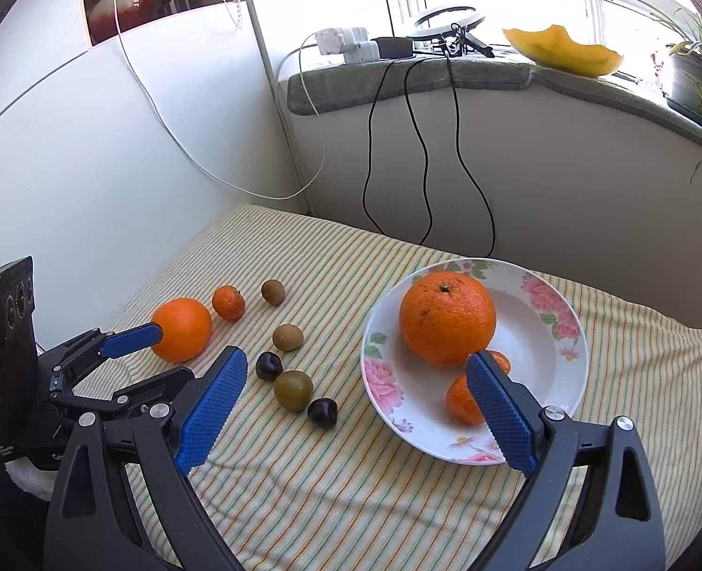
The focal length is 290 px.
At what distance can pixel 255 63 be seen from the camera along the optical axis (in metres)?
0.408

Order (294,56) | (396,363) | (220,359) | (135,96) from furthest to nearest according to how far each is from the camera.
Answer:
1. (294,56)
2. (135,96)
3. (396,363)
4. (220,359)

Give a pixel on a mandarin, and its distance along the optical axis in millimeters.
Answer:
(461, 400), 165 millimeters

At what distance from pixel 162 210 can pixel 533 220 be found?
58.7 cm

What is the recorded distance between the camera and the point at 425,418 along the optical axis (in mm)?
177

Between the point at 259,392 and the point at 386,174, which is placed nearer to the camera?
the point at 259,392

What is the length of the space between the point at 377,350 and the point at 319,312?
0.091m

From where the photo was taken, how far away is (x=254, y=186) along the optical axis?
20.73 inches

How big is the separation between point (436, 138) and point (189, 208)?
0.412 metres

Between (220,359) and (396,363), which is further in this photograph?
(396,363)

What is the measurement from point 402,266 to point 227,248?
26.3 cm

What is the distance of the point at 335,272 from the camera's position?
0.321 m

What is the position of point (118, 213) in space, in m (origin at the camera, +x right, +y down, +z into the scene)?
(-0.351, -0.103, 0.320)

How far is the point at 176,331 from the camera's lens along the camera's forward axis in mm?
243

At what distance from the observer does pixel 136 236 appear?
1.177 feet

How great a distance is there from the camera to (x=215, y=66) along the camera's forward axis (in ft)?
1.149

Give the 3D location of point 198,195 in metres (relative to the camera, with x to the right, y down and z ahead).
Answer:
(-0.264, -0.152, 0.434)

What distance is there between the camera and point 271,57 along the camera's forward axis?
41.6 cm

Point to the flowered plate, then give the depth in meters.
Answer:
(535, 346), 0.198 meters
